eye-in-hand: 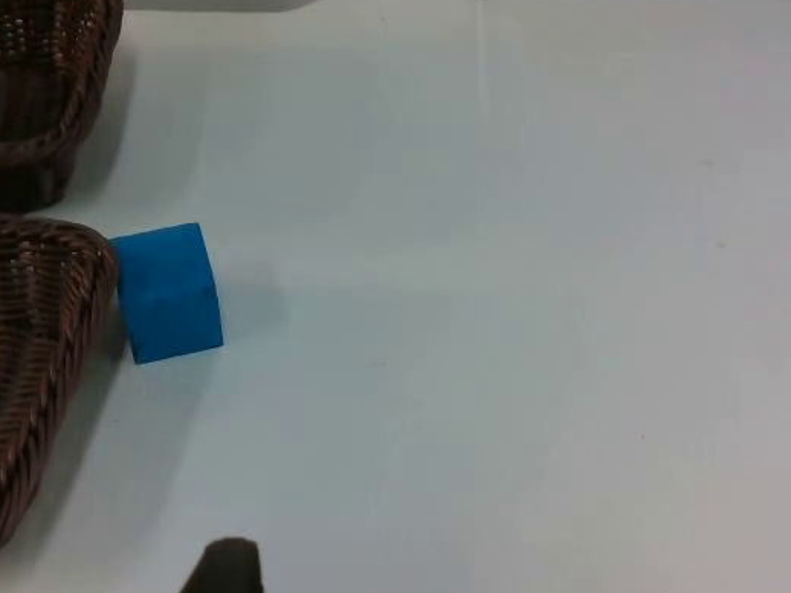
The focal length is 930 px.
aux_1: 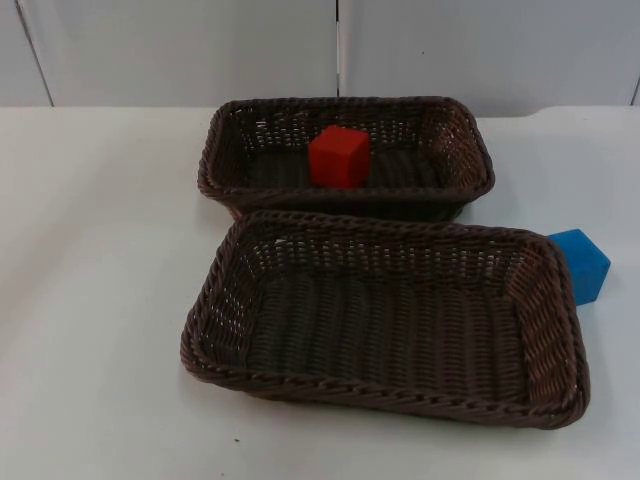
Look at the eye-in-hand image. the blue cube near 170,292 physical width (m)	0.049
